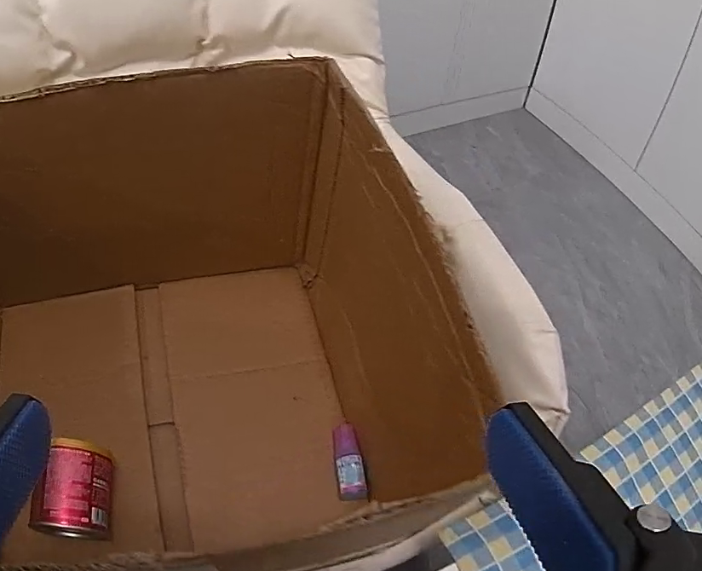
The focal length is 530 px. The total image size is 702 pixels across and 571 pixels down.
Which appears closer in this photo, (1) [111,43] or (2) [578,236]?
(1) [111,43]

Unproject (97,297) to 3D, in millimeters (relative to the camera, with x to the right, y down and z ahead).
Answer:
(-220, 13, 422)

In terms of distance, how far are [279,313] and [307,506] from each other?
0.169 metres

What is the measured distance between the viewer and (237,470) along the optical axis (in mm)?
363

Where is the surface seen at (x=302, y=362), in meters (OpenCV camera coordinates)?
(-0.039, 0.063, 0.427)

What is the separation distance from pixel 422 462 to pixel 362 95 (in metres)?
0.343

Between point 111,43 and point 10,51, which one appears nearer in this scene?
point 10,51

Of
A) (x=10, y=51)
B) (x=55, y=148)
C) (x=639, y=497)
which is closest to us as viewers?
(x=55, y=148)

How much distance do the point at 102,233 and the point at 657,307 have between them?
1170 millimetres

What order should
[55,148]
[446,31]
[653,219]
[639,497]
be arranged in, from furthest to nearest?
[653,219], [446,31], [639,497], [55,148]

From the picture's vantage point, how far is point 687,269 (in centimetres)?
117.5

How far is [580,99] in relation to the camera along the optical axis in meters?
1.331

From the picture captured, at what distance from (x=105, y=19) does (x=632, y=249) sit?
123.9cm

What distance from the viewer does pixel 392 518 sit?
0.172 meters

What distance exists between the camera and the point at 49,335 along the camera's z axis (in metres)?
0.395

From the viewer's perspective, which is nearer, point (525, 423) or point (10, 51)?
point (525, 423)

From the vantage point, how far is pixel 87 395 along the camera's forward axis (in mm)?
372

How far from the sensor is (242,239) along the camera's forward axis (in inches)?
16.96

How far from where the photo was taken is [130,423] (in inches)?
14.41

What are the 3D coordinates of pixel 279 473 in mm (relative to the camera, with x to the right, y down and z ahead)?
(-49, 139, 368)

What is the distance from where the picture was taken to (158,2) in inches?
16.64

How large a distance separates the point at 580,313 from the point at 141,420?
946 mm

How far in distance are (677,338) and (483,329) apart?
95.5 cm
